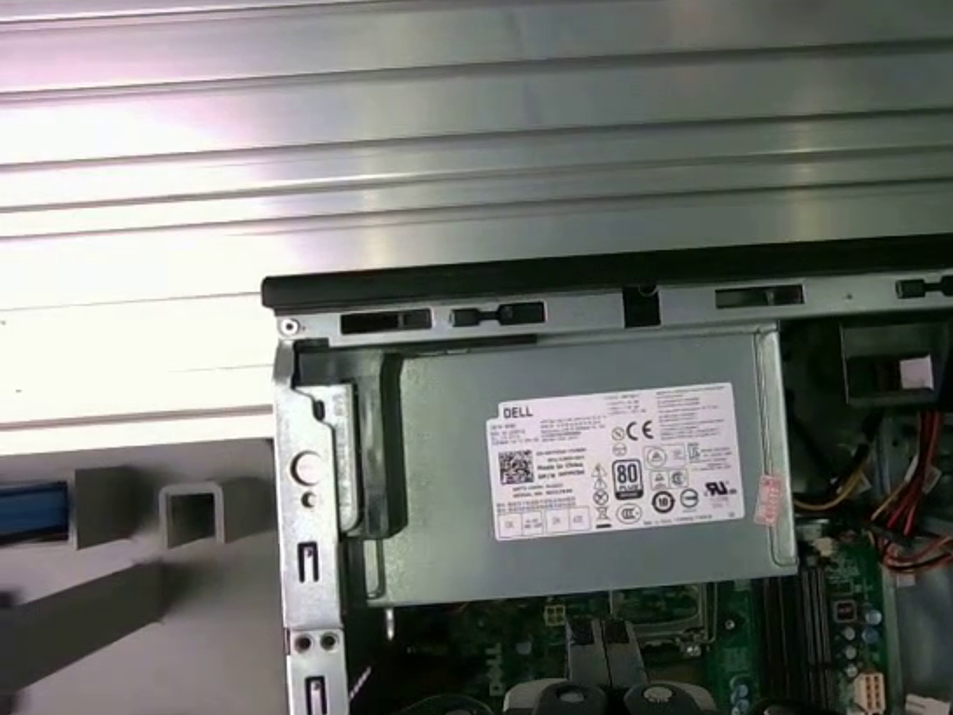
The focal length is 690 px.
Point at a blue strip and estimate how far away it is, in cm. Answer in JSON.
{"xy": [30, 509], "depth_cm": 30.3}
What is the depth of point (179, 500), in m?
0.330
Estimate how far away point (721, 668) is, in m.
0.350
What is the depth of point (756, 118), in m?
0.385
